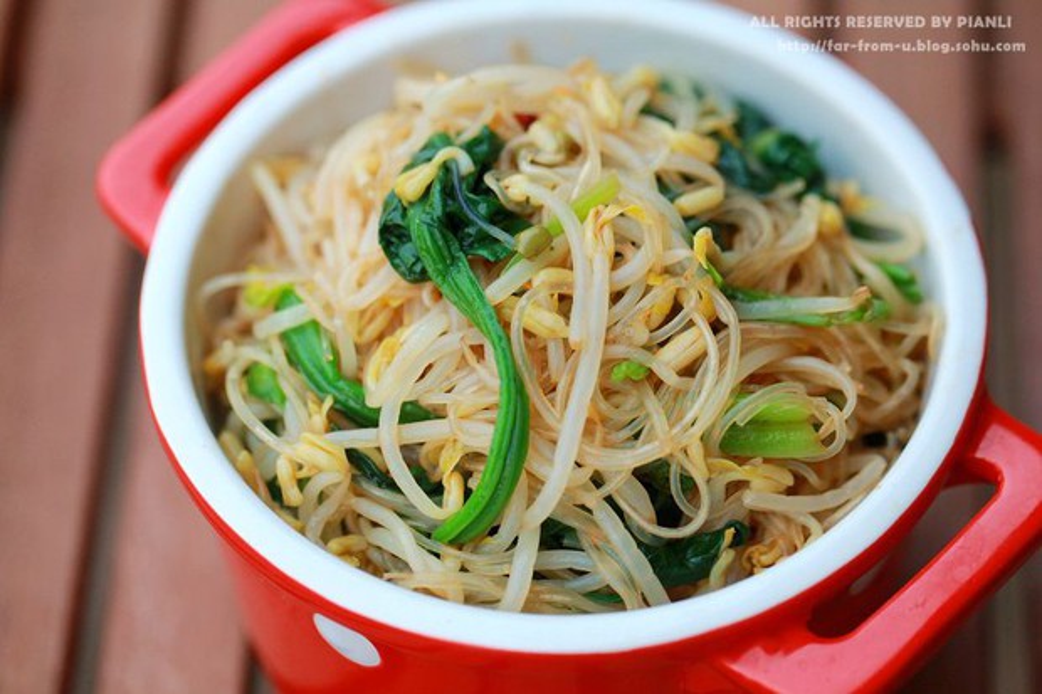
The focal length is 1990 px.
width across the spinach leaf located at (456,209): 0.027 meters
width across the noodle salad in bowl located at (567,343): 0.120 meters
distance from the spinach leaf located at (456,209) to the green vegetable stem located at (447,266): 0.011 meters
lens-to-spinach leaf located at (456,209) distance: 0.336 meters
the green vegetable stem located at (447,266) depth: 0.331 meters
